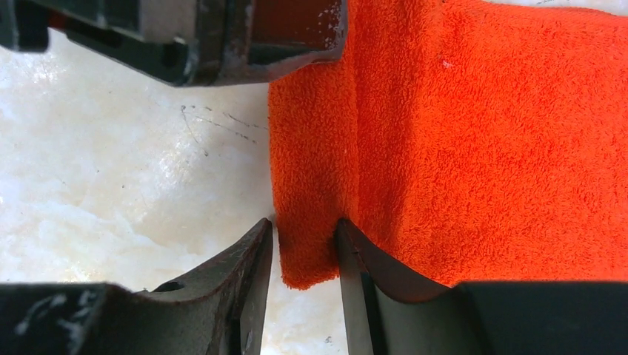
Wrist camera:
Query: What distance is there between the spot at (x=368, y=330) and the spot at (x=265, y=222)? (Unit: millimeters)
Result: about 74 mm
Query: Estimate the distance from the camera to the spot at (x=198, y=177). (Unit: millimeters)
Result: about 141 mm
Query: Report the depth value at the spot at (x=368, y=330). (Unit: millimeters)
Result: about 67 mm
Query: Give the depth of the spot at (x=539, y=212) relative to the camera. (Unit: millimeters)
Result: about 154 mm
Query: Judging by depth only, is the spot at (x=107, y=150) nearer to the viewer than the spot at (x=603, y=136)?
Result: yes
